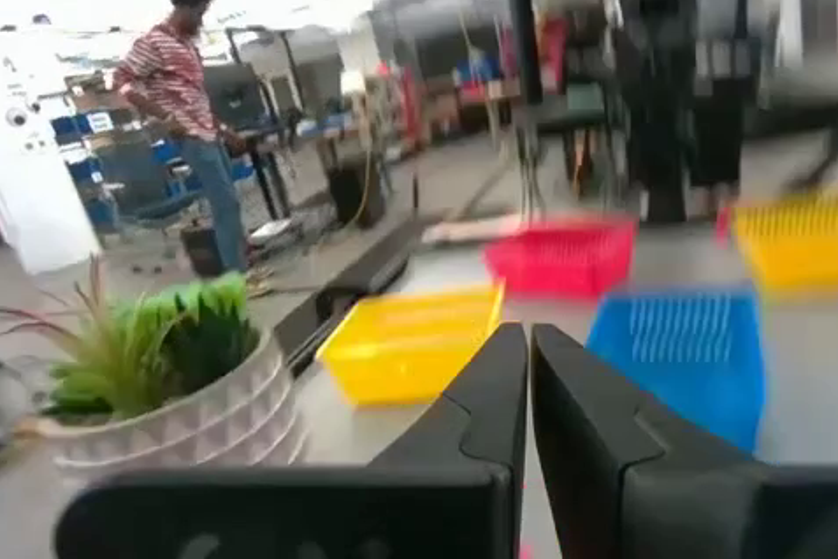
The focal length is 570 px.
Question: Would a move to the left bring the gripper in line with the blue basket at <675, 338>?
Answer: No

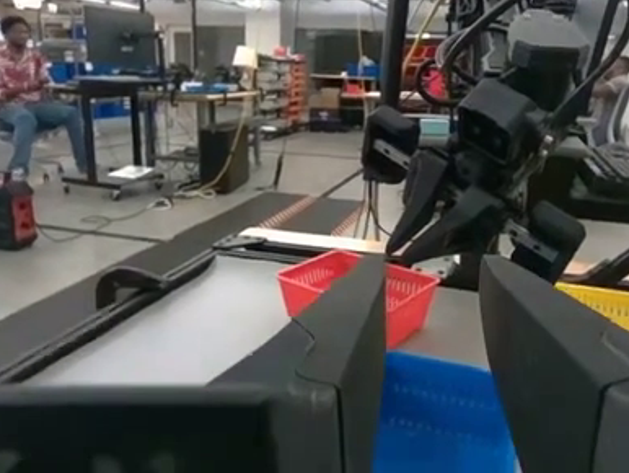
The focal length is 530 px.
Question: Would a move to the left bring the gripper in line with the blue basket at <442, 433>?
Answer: No

